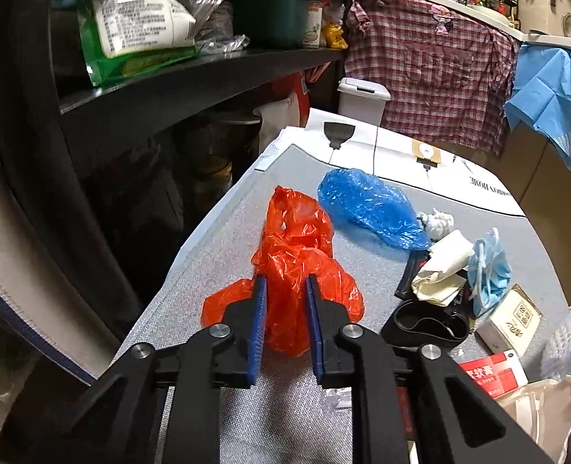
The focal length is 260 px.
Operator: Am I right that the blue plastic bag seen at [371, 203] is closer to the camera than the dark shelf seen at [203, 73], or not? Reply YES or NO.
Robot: NO
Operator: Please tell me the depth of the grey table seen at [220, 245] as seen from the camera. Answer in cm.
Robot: That's 21.6cm.
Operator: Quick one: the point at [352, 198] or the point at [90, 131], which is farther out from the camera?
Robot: the point at [352, 198]
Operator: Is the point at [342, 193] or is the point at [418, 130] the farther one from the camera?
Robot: Looks like the point at [418, 130].
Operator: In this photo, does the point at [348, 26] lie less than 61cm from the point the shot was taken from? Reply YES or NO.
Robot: NO
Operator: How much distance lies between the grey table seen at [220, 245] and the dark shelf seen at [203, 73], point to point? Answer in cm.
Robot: Just about 14.5cm.
